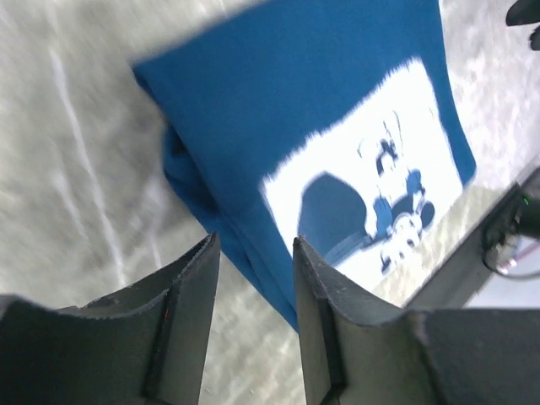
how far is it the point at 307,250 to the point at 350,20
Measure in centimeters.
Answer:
around 15.6 centimeters
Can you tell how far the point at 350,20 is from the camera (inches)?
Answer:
around 8.0 inches
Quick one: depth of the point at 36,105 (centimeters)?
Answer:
around 13.6 centimeters
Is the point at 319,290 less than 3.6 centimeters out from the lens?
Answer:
no
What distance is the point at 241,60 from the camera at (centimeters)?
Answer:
around 16.7 centimeters
